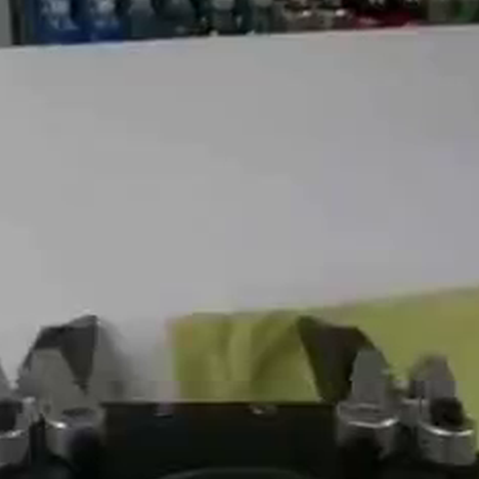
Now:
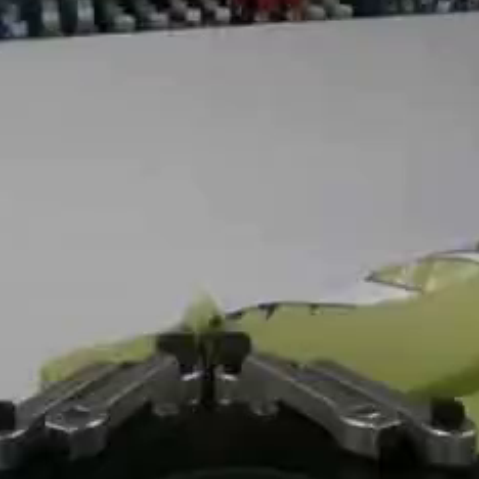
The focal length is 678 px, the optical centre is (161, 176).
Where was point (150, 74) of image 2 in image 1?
[321, 97]
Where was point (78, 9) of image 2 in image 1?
out of view
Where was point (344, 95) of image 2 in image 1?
out of view
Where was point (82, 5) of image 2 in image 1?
out of view
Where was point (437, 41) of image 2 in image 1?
out of view
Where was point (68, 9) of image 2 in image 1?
out of view
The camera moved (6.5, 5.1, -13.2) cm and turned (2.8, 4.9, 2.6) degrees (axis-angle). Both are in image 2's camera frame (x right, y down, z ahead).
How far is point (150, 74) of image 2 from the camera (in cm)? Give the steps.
Match in image 1: (321, 97)
Lens distortion: small
Corrected for the turn = (321, 97) rotated by (-2.8, -4.9, -2.6) degrees = (257, 126)
Shift in x = 257 - 150 = 107 px
Pixels from centre = 257 - 161 = 96 px
Depth = (focal length × move right - pixels from centre × move ahead) / shift = (678 × 6.5 - 96 × (-13.2)) / 107 = (4407 - (-1267.2)) / 107 = 5674.2 / 107 = 53.0 cm
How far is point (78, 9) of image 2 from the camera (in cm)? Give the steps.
Match in image 1: out of view, so can't triangulate
Depth ≈ 135.9 cm
